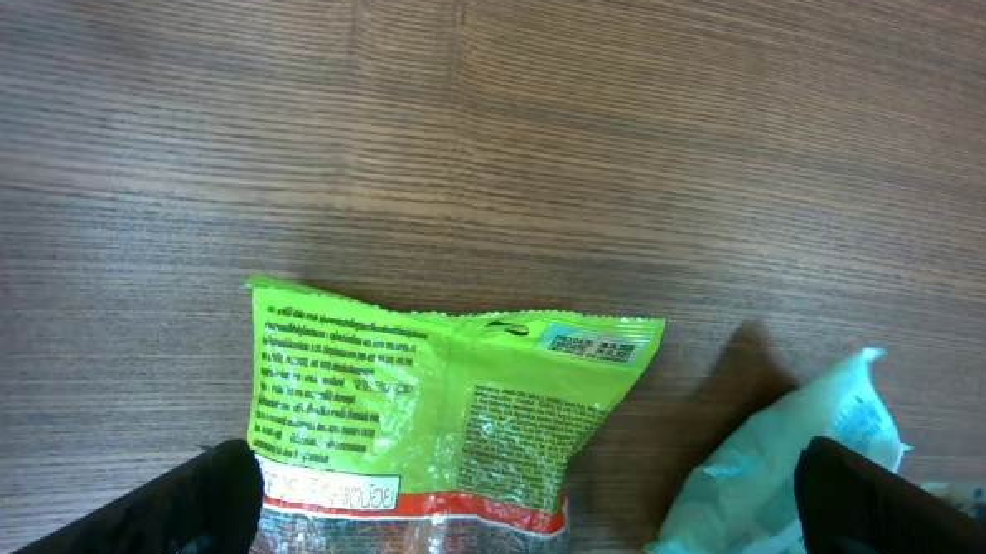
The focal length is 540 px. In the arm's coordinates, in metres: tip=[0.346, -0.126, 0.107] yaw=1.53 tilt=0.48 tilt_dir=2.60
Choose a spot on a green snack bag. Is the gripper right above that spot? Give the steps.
Green snack bag: at (428, 412)
Spot straight below the gripper: (462, 366)
Error right in the picture ~ -0.011 m
Error up in the picture ~ -0.014 m
Picture right, in the arm's axes = (cos(yaw), sin(yaw)) = (cos(1.53), sin(1.53)) = (0.041, 0.999)
Picture up, in the arm's axes = (-sin(yaw), cos(yaw)) = (-0.999, 0.041)
Move = error right * picture right + error up * picture up = -0.011 * (0.041, 0.999) + (-0.014) * (-0.999, 0.041) = (0.014, -0.012) m
New position = tip + move = (0.346, -0.126) + (0.014, -0.012) = (0.360, -0.138) m
Length of the move = sqrt(0.014**2 + (-0.012)**2) = 0.018 m
Lined up (within 0.02 m)? 0.018 < 0.02, so yes
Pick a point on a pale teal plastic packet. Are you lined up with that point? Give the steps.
Pale teal plastic packet: at (731, 533)
Spot straight below the gripper: (462, 366)
Error right in the picture ~ 0.107 m
Error up in the picture ~ -0.071 m
Picture right, in the arm's axes = (cos(yaw), sin(yaw)) = (cos(1.53), sin(1.53)) = (0.041, 0.999)
Picture up, in the arm's axes = (-sin(yaw), cos(yaw)) = (-0.999, 0.041)
Move = error right * picture right + error up * picture up = 0.107 * (0.041, 0.999) + (-0.071) * (-0.999, 0.041) = (0.075, 0.104) m
New position = tip + move = (0.346, -0.126) + (0.075, 0.104) = (0.421, -0.022) m
Length of the move = sqrt(0.075**2 + 0.104**2) = 0.128 m
Lined up (within 0.02 m)? 0.128 >= 0.02, so no
